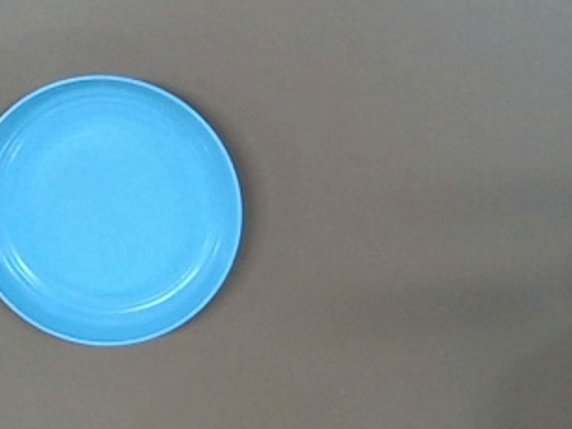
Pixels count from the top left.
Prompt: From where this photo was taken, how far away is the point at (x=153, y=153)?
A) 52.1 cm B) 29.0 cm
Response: A) 52.1 cm

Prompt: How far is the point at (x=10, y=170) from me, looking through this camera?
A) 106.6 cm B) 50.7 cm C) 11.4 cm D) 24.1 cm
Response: B) 50.7 cm

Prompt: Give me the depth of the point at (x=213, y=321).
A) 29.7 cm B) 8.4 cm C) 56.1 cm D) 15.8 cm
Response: C) 56.1 cm

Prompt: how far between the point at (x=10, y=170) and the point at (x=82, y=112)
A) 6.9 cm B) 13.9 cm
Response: A) 6.9 cm

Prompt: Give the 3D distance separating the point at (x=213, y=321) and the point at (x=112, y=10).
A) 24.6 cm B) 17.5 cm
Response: A) 24.6 cm

